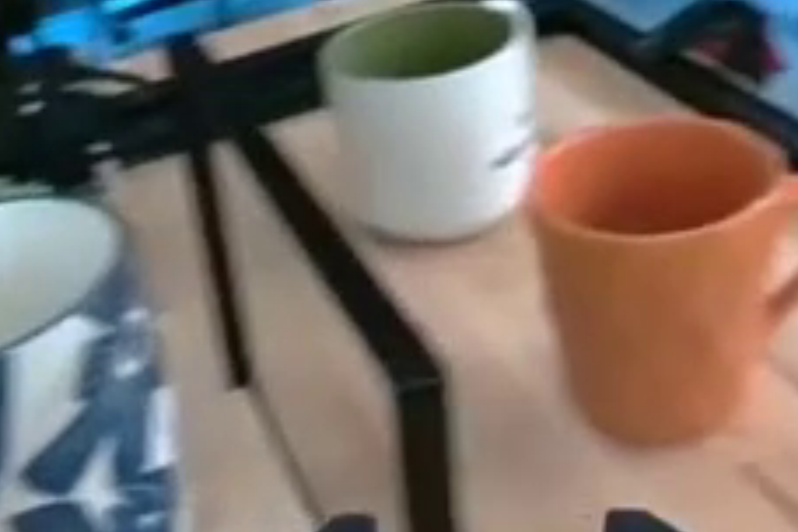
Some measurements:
Question: Which horizontal direction does the white mug seen at (432, 117) take toward the orange mug seen at (666, 201) in this image, right or left?
Answer: Right.

Question: Is the orange mug seen at (666, 201) too wide to fit between gripper fingers opened all the way to 20 cm?
Answer: No.

Question: In the robot's view, is the white mug seen at (432, 117) narrower than 20 cm?
Answer: Yes.

Question: In the displayed image, does the orange mug seen at (666, 201) lie down or up relative to the white mug seen at (432, 117)?
Answer: Down.

